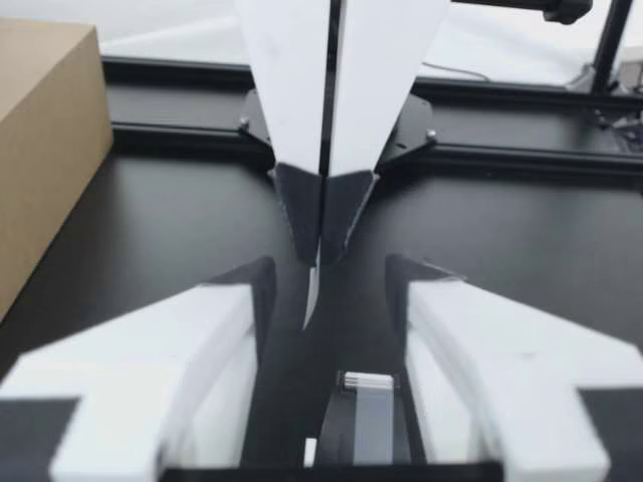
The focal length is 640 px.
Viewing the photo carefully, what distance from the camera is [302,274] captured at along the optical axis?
1.629 feet

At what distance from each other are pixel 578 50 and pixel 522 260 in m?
0.369

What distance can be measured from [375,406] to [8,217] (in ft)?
0.954

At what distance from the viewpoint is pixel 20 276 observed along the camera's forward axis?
465 mm

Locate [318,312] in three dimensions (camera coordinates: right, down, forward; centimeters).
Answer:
(-1.6, 5.5, 46.5)

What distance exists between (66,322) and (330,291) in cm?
18.7

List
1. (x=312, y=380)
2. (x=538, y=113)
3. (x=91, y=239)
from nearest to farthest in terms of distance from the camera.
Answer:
(x=312, y=380)
(x=91, y=239)
(x=538, y=113)

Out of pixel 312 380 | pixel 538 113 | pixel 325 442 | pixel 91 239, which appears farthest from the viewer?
pixel 538 113

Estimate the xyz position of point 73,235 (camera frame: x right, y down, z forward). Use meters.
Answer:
(-0.217, -0.002, 0.521)

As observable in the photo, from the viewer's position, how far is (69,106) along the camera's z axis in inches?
20.82

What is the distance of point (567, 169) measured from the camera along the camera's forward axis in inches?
24.83

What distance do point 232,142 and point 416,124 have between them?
0.184 metres

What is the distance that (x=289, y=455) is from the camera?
37.3cm

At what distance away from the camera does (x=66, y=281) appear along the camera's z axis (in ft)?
1.566

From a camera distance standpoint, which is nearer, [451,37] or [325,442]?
[325,442]

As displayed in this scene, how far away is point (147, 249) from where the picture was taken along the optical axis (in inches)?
20.15

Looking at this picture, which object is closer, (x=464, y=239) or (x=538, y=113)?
(x=464, y=239)

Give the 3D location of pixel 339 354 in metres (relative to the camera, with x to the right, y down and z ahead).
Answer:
(-0.002, 0.080, 0.434)

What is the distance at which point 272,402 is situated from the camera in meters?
0.402

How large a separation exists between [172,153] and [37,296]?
21.5 cm

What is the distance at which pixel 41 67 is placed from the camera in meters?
0.487

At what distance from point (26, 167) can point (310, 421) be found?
273mm

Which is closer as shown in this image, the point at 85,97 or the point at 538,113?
the point at 85,97
